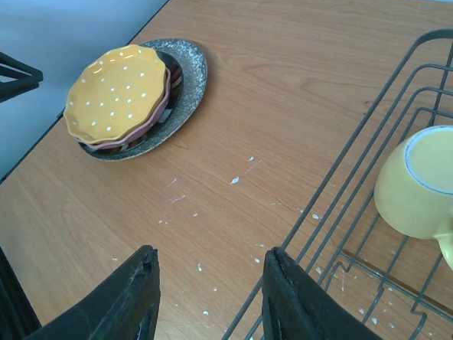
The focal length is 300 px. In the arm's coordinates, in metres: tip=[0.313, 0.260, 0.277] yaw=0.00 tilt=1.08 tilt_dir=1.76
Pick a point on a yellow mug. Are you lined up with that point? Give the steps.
Yellow mug: at (415, 182)
Where the gripper would land if it went straight down: (301, 315)
Offset right in the image ≈ 0.107 m
Offset up in the image ≈ 0.076 m
Image right, in the arm's axes = (cos(yaw), sin(yaw)) = (cos(0.00), sin(0.00)) = (1.000, 0.000)
Image up, in the arm's axes = (-sin(yaw), cos(yaw)) = (0.000, 1.000)
Move = offset right × image right + offset up × image up = 0.107 × (1.000, 0.000) + 0.076 × (0.000, 1.000) = (0.107, 0.076) m
New position = tip + move = (0.313, 0.260) + (0.107, 0.076) = (0.420, 0.336) m
Distance to move = √(0.107² + 0.076²) = 0.131 m
Lined up (within 0.02 m)? 0.131 ≥ 0.02, so no
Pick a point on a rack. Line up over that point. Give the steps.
Rack: at (411, 104)
Where the gripper would land if it went straight down: (301, 315)
Offset right in the image ≈ 0.171 m
Offset up in the image ≈ 0.227 m
Image right, in the arm's axes = (cos(yaw), sin(yaw)) = (cos(0.00), sin(0.00)) = (1.000, 0.000)
Image up, in the arm's axes = (-sin(yaw), cos(yaw)) = (0.000, 1.000)
Move = offset right × image right + offset up × image up = 0.171 × (1.000, 0.000) + 0.227 × (0.000, 1.000) = (0.171, 0.227) m
New position = tip + move = (0.313, 0.260) + (0.171, 0.227) = (0.484, 0.487) m
Distance to move = √(0.171² + 0.227²) = 0.284 m
Lined up before moving (within 0.02 m)? 0.284 ≥ 0.02, so no
